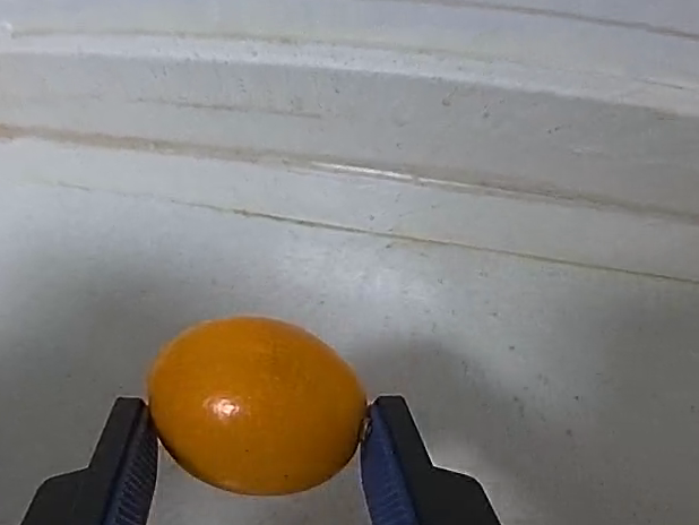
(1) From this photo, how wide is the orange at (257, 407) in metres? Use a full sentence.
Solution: For the orange at (257, 407), the width is 0.035 metres.
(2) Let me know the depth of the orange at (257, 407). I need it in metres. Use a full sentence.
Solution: From where the picture was taken, the orange at (257, 407) is about 0.102 metres away.
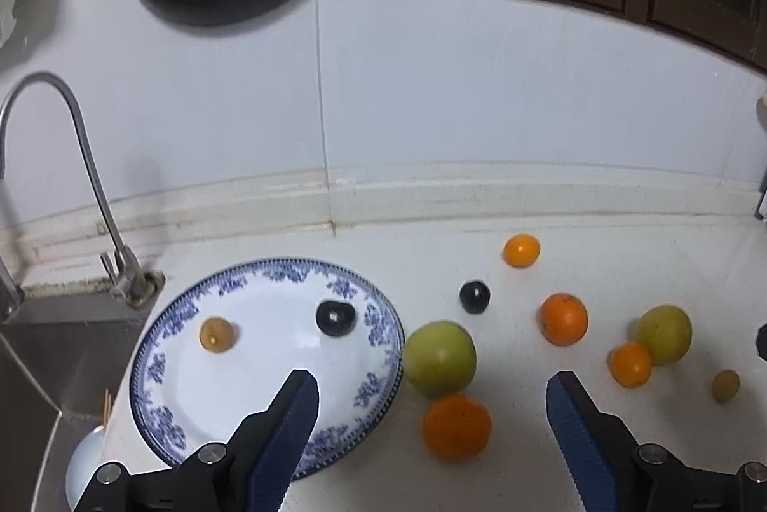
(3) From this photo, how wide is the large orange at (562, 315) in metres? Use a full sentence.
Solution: For the large orange at (562, 315), the width is 0.039 metres.
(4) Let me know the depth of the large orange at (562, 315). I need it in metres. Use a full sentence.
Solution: From where the picture was taken, the large orange at (562, 315) is about 0.277 metres away.
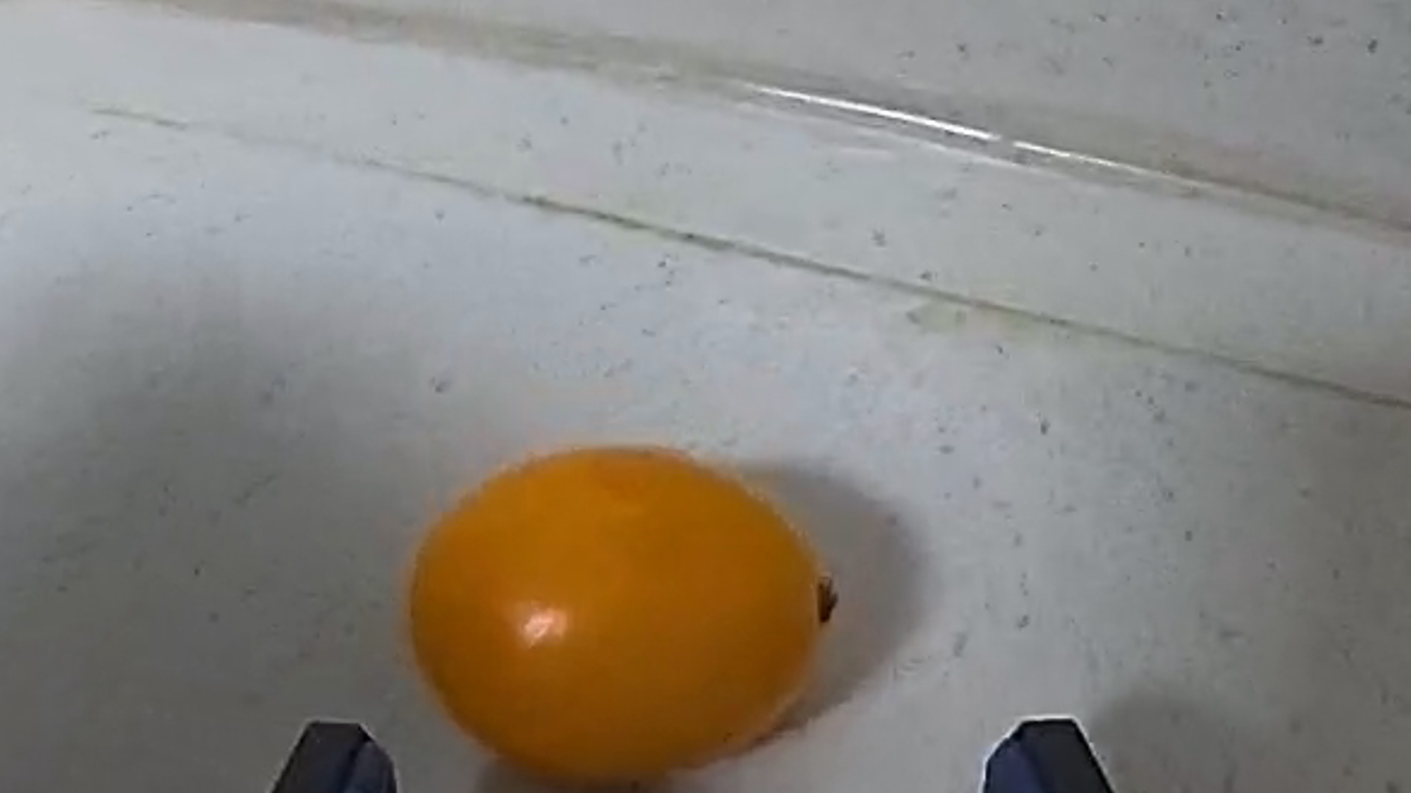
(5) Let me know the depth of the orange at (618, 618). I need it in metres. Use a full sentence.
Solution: From where the picture was taken, the orange at (618, 618) is about 0.123 metres away.
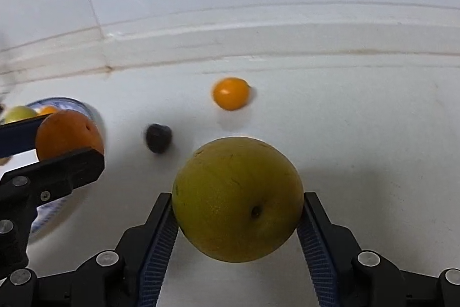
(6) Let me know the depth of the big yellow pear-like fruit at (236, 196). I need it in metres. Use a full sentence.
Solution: From where the picture was taken, the big yellow pear-like fruit at (236, 196) is about 0.095 metres away.
